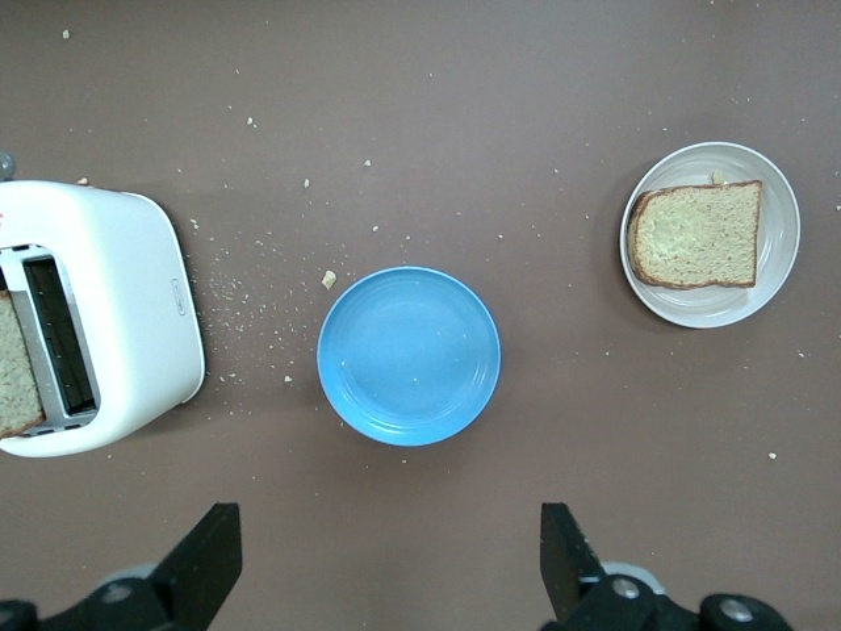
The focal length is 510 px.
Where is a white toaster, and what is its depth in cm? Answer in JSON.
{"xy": [132, 301], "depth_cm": 42.9}
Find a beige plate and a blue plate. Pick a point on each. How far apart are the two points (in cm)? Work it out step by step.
Beige plate: at (783, 264), depth ≈ 55.1 cm
Blue plate: at (408, 355), depth ≈ 57.0 cm
Offset in the image plane ≈ 42.3 cm
Depth offset = 57.0 − 55.1 = 1.9 cm
Distance = √(offset in the image plane² + depth offset²) = √(42.3² + 1.9²) = 42.3 cm
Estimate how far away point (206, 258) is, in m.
0.553
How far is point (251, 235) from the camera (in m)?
0.552
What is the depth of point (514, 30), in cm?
53.2
